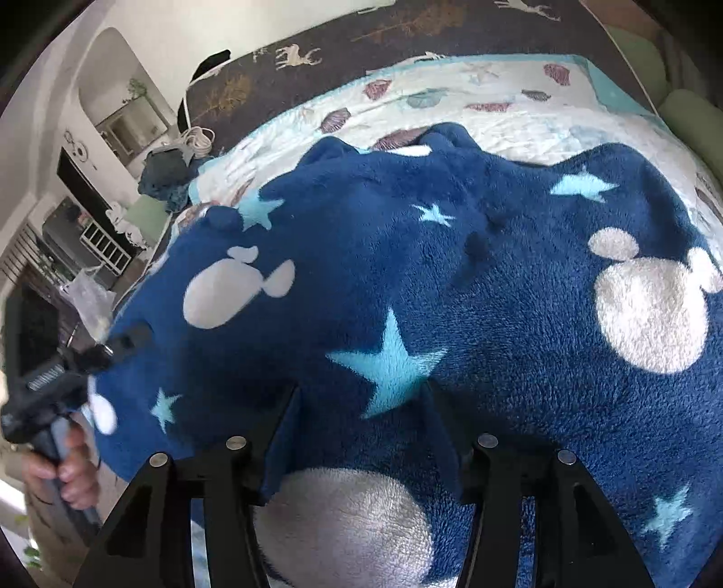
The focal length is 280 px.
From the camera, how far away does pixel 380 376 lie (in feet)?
0.35

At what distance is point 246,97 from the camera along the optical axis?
0.84m

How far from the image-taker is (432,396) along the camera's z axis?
0.09 meters

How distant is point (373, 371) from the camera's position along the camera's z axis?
0.11 m

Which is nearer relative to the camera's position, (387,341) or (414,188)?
(387,341)

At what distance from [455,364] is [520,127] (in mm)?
338

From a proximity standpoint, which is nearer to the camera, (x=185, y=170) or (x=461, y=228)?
(x=461, y=228)

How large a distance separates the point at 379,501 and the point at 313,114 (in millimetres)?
926

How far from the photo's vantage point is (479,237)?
126mm

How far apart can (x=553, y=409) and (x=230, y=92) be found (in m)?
1.46

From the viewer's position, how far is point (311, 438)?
0.338 feet

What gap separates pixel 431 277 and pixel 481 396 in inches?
2.17

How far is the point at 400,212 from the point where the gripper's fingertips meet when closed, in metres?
0.09

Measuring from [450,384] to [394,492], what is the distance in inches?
1.81

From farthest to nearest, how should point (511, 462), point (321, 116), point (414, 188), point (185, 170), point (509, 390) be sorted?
point (185, 170)
point (321, 116)
point (414, 188)
point (509, 390)
point (511, 462)

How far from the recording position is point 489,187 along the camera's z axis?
14.3cm

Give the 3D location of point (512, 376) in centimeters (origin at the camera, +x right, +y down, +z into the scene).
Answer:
(5.5, 2.3, 9.1)

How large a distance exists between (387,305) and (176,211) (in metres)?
1.23

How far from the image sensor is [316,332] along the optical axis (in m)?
0.12

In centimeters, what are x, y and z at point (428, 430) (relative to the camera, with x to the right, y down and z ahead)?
(2.3, 4.1, 9.1)

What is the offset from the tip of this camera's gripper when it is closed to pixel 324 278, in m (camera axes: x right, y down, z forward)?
(-0.020, -0.054, 0.002)

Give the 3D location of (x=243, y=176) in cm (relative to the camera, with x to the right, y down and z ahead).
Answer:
(-33.2, -38.0, 64.5)

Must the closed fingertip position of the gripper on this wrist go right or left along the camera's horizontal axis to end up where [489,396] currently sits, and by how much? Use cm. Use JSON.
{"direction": "right", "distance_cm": 4.5}

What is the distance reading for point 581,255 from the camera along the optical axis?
9.8cm

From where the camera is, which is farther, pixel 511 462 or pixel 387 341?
pixel 387 341

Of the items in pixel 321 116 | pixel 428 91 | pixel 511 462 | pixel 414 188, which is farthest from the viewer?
pixel 321 116

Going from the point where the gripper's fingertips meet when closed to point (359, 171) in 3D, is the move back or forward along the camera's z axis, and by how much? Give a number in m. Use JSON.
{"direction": "forward", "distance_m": 0.031}
